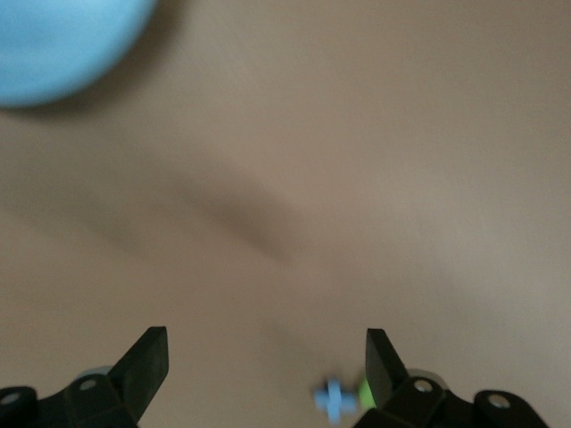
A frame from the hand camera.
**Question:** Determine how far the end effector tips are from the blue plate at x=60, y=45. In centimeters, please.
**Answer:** 20.6cm

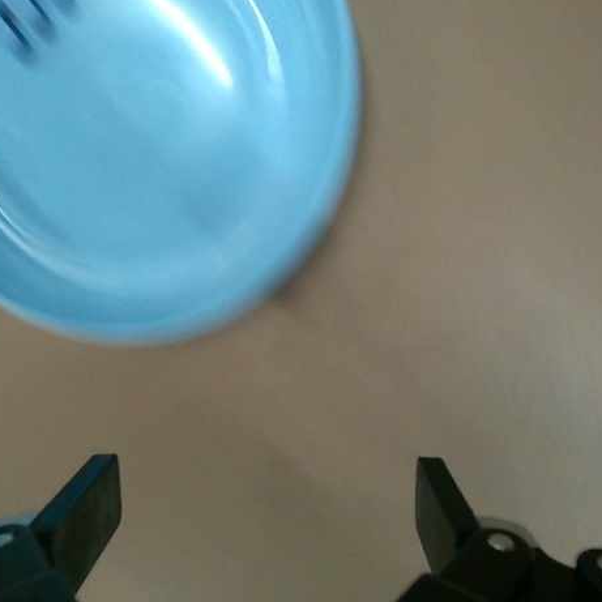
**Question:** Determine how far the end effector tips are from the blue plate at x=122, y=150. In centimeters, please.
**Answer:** 15.3cm

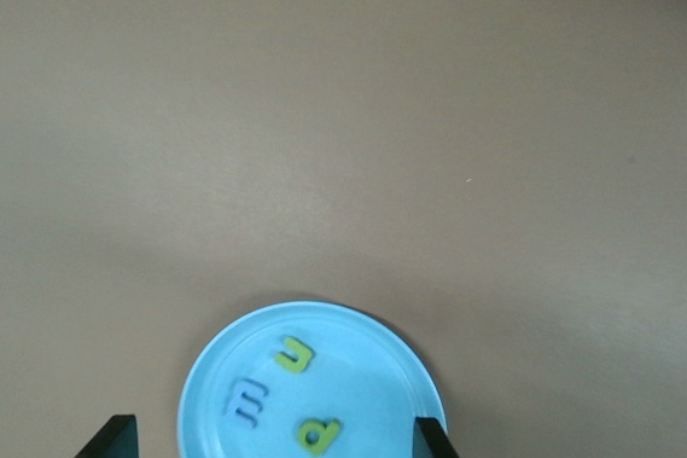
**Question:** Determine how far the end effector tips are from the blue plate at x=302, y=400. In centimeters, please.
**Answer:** 20.5cm

